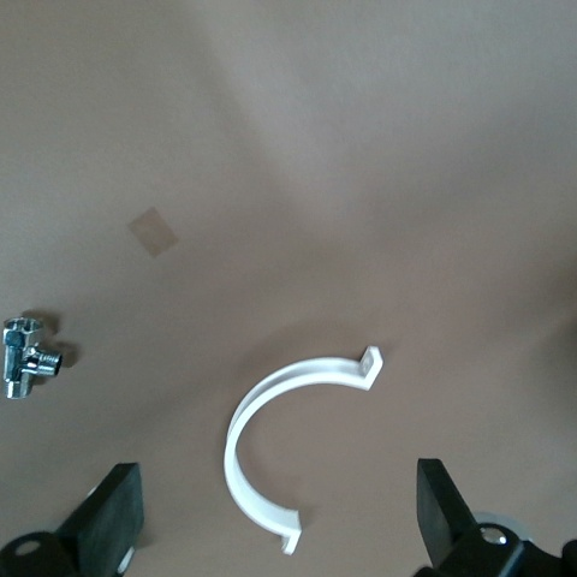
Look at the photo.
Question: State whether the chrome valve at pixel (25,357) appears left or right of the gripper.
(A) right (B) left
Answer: B

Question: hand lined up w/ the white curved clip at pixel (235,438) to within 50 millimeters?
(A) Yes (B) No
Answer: B

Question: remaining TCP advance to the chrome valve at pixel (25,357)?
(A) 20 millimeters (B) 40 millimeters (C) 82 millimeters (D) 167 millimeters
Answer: D

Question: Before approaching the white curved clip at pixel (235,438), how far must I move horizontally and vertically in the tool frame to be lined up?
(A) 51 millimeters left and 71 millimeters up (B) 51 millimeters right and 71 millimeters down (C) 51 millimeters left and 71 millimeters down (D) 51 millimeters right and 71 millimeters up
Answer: C

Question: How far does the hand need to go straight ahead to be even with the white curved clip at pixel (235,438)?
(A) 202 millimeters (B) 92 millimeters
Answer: A

